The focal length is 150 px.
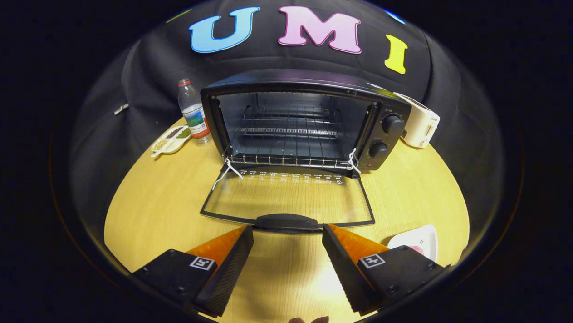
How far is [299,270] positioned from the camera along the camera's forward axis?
0.492 ft

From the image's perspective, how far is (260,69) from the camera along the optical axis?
1.687 feet

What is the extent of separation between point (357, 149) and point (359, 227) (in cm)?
15.9

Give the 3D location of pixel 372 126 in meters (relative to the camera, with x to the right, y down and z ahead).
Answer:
(0.134, -0.064, 0.195)

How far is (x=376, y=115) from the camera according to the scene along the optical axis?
0.587 feet

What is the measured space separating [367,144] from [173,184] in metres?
0.426

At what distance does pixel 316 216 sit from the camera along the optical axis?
22.7 centimetres

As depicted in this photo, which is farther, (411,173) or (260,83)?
(411,173)

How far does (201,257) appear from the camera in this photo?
0.067m

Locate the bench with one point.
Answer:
(162, 201)

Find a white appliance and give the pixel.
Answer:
[420, 126]

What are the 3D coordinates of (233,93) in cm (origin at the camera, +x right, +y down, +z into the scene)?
(-7.1, -10.5, 16.7)

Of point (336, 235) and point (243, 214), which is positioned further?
point (243, 214)

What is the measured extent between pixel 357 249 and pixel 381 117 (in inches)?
7.97

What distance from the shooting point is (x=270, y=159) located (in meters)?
0.254

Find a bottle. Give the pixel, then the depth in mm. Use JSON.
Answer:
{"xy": [194, 113], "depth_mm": 297}

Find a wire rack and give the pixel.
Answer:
(287, 156)

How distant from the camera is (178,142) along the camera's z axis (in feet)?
1.268

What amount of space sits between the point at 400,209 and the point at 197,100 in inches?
21.63

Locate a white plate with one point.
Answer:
(418,238)

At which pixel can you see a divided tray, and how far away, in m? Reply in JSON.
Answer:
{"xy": [172, 138], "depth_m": 0.411}

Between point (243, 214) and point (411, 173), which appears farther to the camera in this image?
point (411, 173)

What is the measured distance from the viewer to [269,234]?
200 mm
